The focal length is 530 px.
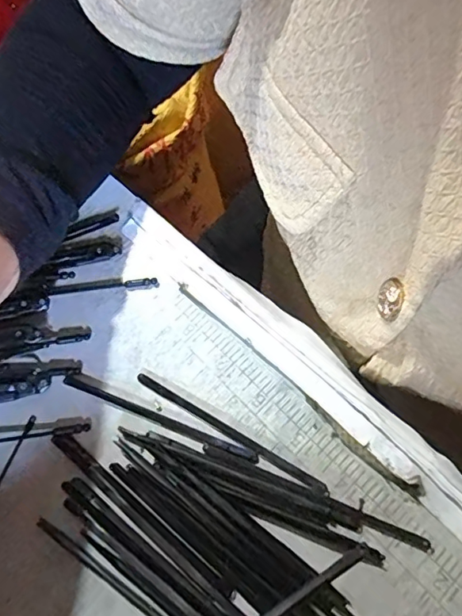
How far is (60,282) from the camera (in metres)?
0.29

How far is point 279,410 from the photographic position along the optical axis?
9.75 inches

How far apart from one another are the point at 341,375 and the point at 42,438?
143 mm

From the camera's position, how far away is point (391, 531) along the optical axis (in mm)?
221

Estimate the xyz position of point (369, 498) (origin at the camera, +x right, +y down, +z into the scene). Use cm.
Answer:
(5.9, 8.0, 22.8)

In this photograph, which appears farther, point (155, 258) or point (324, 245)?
point (155, 258)

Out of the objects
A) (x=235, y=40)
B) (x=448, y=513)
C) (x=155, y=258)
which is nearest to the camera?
(x=448, y=513)

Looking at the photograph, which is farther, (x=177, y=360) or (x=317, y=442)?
(x=177, y=360)

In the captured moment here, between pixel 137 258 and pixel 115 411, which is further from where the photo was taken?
pixel 137 258

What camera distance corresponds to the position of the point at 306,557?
21.8cm

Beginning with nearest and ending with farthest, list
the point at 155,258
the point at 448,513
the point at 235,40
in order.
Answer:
the point at 448,513 < the point at 235,40 < the point at 155,258

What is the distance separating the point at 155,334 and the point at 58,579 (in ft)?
0.37

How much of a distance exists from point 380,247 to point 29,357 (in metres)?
0.18

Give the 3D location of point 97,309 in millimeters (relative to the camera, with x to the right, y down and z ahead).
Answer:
(-70, 1, 281)

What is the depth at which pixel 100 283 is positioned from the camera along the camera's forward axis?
0.29 m

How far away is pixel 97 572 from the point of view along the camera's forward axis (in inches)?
8.99

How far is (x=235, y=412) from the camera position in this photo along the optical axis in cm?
25.0

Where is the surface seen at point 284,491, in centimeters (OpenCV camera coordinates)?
(2.3, 7.9, 23.3)

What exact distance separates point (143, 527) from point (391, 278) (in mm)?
154

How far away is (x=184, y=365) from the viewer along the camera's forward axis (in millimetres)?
263

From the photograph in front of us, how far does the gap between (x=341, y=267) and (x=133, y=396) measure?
0.12 metres

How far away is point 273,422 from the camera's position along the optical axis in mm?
246
